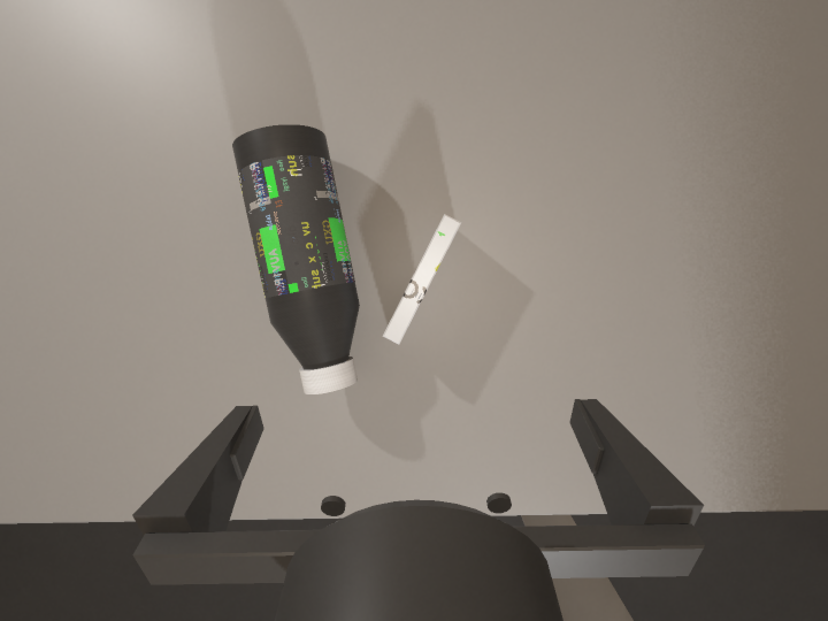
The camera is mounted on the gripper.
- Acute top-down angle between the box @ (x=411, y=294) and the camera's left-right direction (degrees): 63
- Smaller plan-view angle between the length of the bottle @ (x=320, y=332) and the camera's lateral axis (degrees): 79
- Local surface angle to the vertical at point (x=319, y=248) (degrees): 55
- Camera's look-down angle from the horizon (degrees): 85
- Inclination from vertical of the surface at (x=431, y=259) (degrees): 90
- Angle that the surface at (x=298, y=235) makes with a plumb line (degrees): 76
